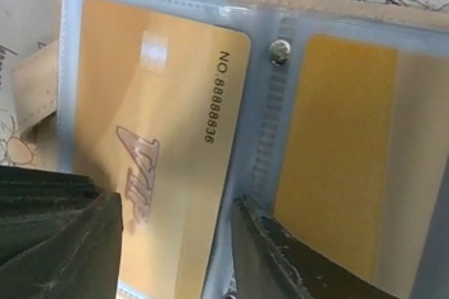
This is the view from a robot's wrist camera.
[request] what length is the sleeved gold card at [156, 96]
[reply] 79 millimetres
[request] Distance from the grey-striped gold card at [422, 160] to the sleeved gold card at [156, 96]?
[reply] 72 millimetres
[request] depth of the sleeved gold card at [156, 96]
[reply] 156 millimetres
